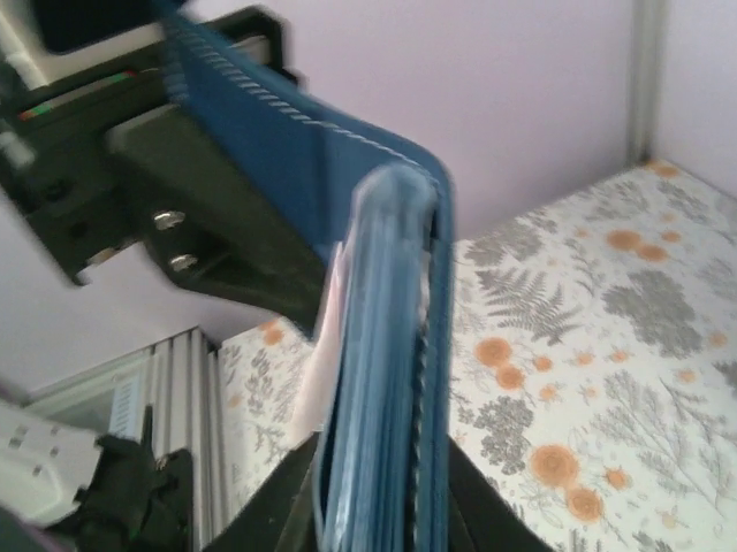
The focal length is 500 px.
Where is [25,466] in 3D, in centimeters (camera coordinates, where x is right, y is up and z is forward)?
(-26.0, -14.5, 37.2)

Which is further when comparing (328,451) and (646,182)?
(646,182)

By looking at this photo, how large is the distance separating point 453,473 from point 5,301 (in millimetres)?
750

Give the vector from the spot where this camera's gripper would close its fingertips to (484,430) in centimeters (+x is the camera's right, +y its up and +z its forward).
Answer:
(11.6, -12.4, 40.8)

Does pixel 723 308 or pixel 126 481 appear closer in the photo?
pixel 126 481

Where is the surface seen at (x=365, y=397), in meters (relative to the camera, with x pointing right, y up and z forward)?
(0.000, -0.019, 0.075)

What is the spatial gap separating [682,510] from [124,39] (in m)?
0.49

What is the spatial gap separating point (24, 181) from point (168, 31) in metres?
0.05

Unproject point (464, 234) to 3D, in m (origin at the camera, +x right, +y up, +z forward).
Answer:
(0.149, 0.065, 0.768)

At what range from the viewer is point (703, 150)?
2.142 ft

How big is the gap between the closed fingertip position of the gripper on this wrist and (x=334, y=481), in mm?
26

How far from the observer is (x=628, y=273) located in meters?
0.60

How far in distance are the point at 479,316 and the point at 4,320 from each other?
2.054 ft

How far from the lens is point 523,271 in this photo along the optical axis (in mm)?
645

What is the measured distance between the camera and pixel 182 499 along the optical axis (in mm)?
528

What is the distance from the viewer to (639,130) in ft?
2.39

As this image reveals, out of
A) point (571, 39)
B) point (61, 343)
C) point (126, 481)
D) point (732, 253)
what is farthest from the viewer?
point (61, 343)

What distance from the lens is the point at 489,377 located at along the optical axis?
1.791ft

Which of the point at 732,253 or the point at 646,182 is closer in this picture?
the point at 732,253

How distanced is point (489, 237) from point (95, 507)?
0.56m

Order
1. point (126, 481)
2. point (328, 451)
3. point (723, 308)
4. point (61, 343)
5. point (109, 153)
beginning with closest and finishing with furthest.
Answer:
point (328, 451)
point (109, 153)
point (126, 481)
point (723, 308)
point (61, 343)

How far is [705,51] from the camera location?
0.59m

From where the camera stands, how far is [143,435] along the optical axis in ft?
2.04

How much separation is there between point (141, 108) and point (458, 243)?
622mm

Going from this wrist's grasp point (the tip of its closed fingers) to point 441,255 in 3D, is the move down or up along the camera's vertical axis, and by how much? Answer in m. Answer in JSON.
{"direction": "up", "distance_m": 0.038}

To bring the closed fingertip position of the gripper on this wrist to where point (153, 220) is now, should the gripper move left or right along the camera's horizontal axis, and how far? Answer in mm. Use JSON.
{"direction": "left", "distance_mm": 66}

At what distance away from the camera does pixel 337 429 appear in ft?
0.25
